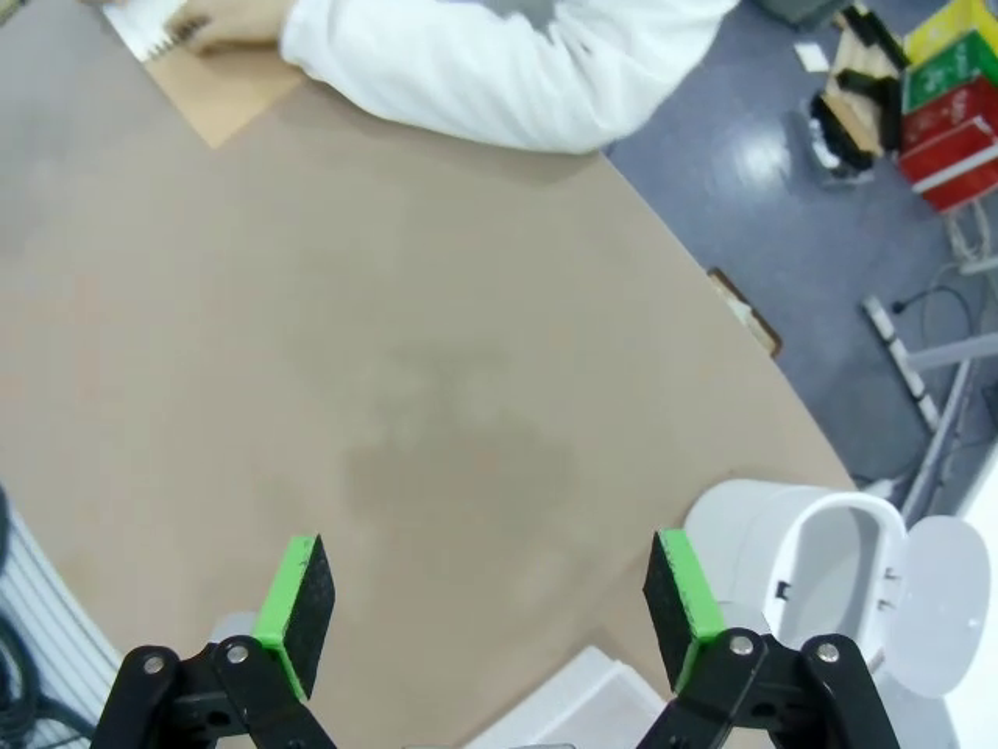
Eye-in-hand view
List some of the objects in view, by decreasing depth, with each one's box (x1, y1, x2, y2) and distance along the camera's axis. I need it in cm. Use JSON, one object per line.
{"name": "white trash bin", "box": [685, 481, 990, 699], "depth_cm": 41.1}
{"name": "spiral notebook", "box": [103, 0, 304, 148], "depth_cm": 40.4}

